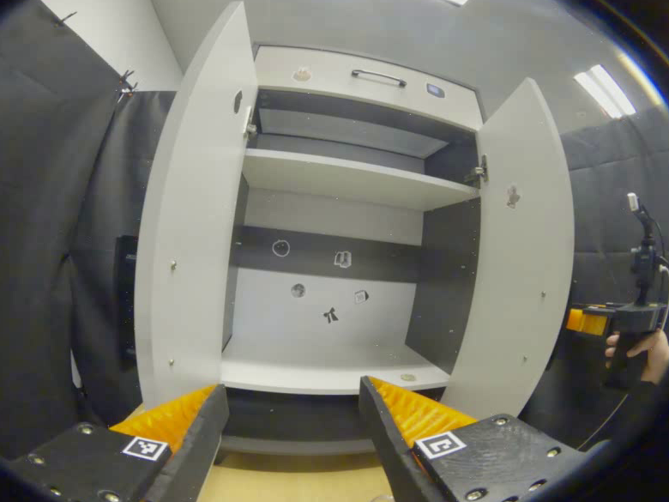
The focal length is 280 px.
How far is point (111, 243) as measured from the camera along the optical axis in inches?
28.32

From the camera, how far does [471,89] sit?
51.3cm

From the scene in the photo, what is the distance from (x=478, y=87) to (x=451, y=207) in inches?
15.05

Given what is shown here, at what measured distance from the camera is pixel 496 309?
438mm

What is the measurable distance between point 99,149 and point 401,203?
112.8cm

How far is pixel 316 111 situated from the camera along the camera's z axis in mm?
544

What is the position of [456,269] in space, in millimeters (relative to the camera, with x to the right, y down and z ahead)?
(289, 48, 599)

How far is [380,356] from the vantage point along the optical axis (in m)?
0.657

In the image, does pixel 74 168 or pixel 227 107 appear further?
pixel 74 168

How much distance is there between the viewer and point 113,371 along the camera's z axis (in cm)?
66.8

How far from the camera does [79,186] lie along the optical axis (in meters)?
0.637

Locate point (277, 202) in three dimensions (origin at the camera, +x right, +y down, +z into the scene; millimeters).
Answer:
(-147, -143, 694)

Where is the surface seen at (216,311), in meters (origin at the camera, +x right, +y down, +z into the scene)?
(-0.169, 0.103, 0.364)

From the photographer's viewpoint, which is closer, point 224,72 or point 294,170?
point 224,72

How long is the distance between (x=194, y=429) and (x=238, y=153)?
422 mm

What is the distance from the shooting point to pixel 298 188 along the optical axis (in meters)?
0.656

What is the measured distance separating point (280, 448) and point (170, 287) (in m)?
0.509

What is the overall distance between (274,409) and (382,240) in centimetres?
59.9

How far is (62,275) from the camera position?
58.2 cm

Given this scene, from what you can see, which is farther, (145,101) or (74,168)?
(145,101)

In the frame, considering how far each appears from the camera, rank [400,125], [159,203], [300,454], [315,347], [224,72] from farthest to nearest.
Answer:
1. [315,347]
2. [400,125]
3. [300,454]
4. [224,72]
5. [159,203]

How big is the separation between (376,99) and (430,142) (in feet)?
0.826

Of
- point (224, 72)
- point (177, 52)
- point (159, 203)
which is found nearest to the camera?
point (159, 203)
